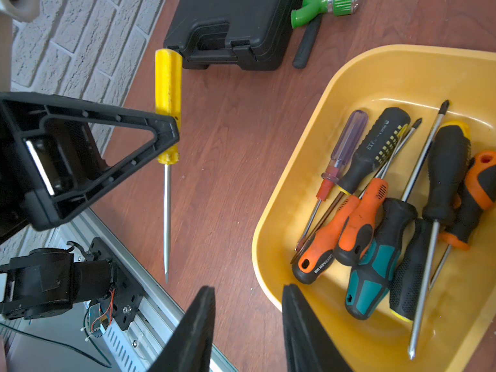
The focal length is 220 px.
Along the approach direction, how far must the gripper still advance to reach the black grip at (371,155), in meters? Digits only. 0.142
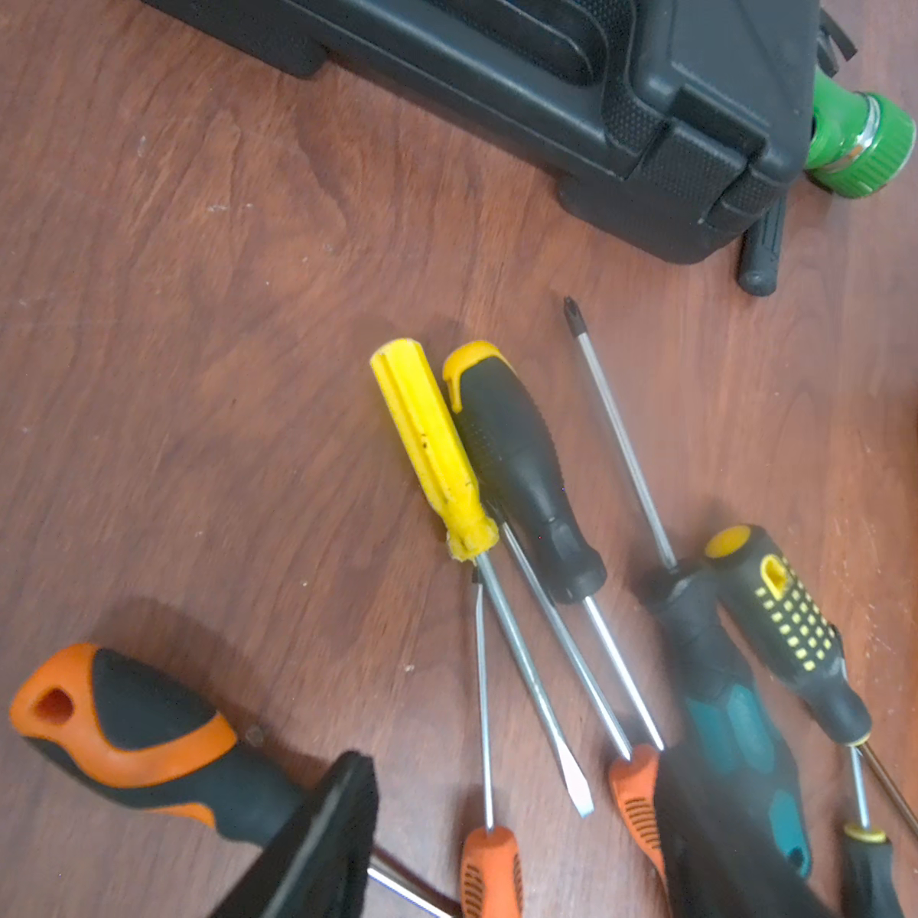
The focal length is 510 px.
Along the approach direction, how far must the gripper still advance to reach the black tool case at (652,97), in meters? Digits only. 0.126
